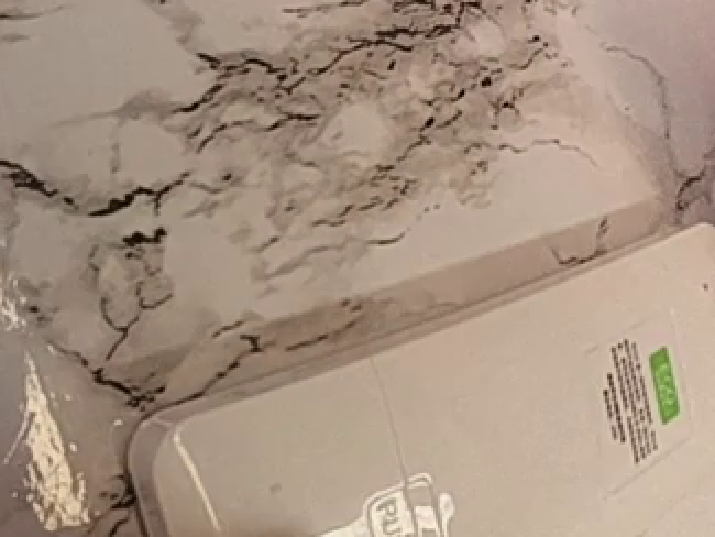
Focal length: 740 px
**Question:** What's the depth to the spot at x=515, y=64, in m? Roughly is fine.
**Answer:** 0.16 meters

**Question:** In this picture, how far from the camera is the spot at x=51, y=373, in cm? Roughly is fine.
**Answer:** 10 centimeters

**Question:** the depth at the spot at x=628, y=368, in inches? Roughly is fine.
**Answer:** 5 inches

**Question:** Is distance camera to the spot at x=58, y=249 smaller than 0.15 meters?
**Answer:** yep

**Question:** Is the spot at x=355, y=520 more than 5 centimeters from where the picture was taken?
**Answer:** yep

